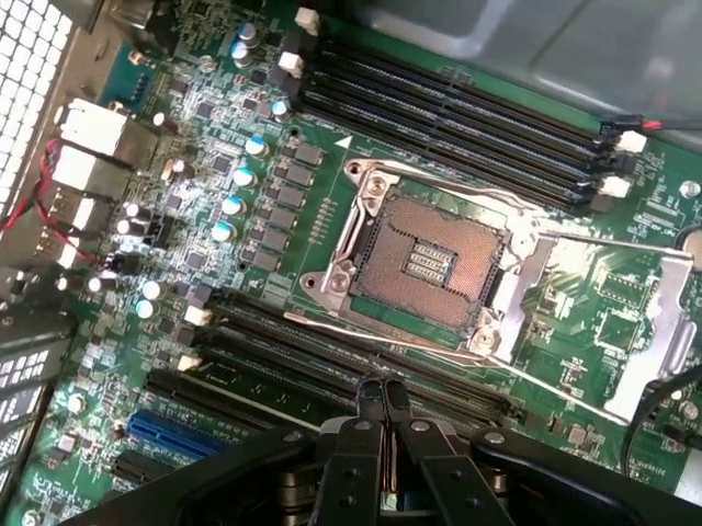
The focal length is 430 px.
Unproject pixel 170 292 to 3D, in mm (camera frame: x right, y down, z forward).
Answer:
(-83, 11, 200)

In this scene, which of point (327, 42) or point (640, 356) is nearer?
point (640, 356)

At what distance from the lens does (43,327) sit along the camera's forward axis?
185 millimetres

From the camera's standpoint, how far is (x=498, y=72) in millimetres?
194

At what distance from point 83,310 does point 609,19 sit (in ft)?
0.789

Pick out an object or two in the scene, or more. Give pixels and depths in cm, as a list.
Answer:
- empty processor socket [422, 256]: 19.6 cm

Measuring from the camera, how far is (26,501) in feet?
0.659

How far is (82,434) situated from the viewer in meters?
0.201

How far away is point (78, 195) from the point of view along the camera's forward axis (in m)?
0.186

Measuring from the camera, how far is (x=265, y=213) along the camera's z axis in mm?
198

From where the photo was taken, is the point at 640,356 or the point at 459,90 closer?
the point at 640,356

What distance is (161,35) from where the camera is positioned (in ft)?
0.618

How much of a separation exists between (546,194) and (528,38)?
0.212 feet

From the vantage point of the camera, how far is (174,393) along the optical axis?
190 mm

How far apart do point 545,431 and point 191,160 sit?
20.5 centimetres

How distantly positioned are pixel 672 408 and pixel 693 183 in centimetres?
10.2

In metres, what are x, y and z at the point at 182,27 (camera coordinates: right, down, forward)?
(-0.079, -0.113, 0.201)
